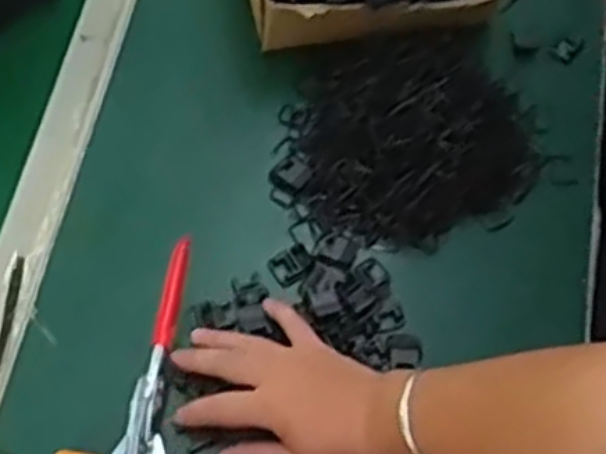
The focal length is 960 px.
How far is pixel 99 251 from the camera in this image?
701 millimetres

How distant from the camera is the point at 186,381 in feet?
2.194

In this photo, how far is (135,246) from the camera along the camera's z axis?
0.700 meters

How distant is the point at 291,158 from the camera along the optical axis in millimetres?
745

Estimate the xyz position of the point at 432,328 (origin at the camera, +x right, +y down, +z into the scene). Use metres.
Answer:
(0.092, 0.073, 0.695)

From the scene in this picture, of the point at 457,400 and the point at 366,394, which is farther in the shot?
the point at 366,394

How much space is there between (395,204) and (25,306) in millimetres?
282

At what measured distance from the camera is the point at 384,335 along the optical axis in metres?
0.688

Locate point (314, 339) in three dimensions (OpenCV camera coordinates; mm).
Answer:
(8, 77, 655)

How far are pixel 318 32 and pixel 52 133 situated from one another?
0.734 ft

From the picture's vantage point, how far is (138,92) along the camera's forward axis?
0.752 meters

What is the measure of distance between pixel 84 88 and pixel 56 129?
0.042 metres

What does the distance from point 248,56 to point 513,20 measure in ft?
0.754

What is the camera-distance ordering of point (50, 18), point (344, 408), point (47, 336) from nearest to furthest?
point (344, 408) < point (47, 336) < point (50, 18)

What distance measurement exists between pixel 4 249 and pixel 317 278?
236mm

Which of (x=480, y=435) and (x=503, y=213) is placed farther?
(x=503, y=213)

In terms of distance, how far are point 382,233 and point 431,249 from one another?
0.127 ft

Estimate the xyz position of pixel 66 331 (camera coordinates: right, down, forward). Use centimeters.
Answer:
(-17.0, 7.5, 67.7)

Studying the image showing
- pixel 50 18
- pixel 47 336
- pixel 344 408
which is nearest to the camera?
pixel 344 408

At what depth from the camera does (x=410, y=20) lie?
0.757m

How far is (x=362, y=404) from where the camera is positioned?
0.602m

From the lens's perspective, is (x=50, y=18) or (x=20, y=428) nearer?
(x=20, y=428)

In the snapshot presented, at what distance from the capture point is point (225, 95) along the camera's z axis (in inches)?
29.86
